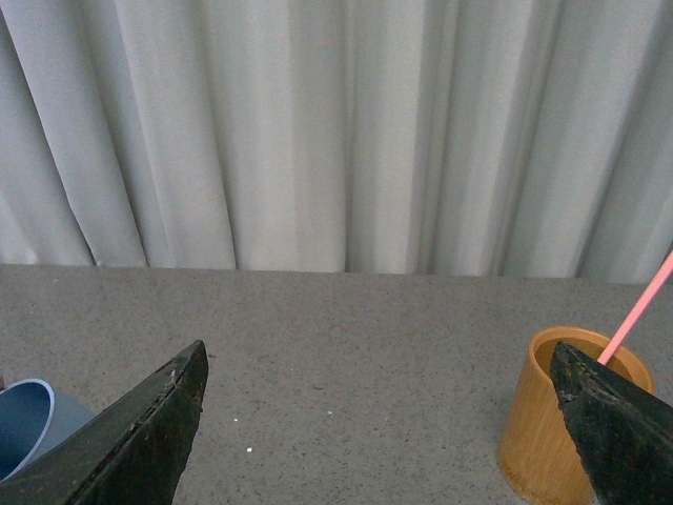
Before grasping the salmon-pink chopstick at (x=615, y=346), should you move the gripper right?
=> yes
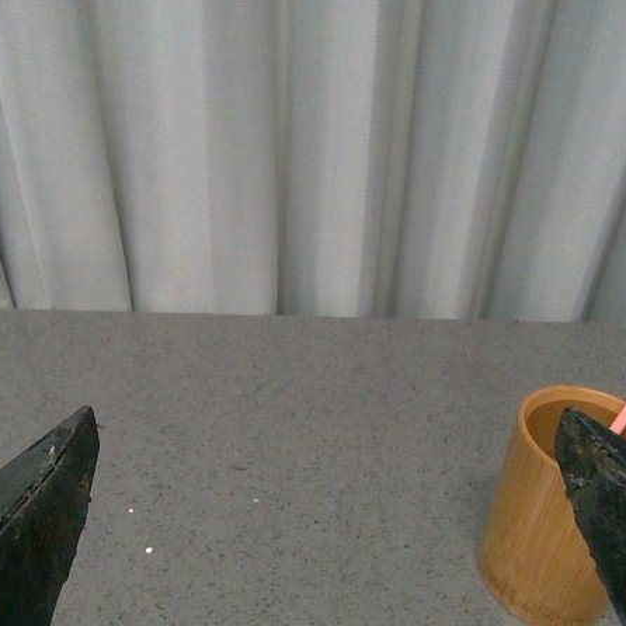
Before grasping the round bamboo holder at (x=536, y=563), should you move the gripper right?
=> yes
